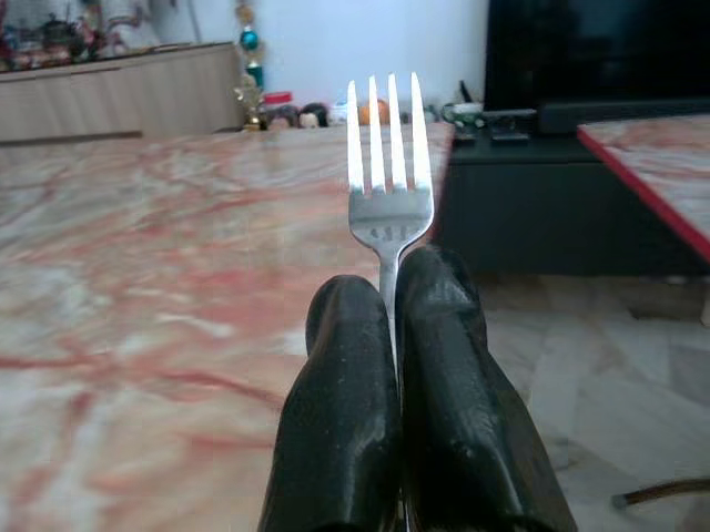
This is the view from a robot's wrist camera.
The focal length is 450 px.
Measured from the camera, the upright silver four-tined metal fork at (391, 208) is 12.1 cm away.
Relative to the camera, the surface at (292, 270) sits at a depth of 37.6 cm.
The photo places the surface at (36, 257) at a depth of 45.7 cm.
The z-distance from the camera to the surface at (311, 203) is 51.7 cm.
